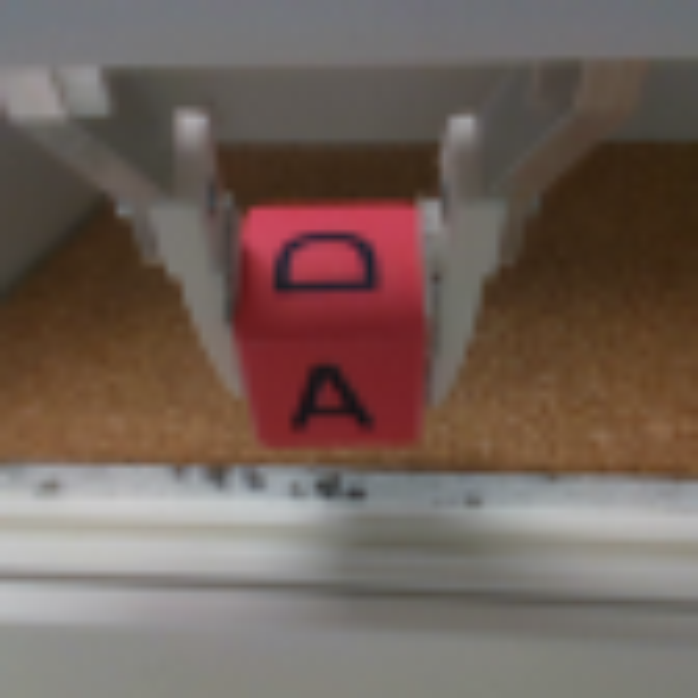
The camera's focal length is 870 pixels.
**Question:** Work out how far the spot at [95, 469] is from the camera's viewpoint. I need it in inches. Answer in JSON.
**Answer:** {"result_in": 9.3}

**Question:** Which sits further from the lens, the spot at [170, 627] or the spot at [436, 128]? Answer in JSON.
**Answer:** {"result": "spot at [436, 128]"}

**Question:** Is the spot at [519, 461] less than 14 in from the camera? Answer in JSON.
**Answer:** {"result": true}

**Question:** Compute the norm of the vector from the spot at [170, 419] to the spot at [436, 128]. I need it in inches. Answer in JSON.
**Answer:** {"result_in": 11.8}

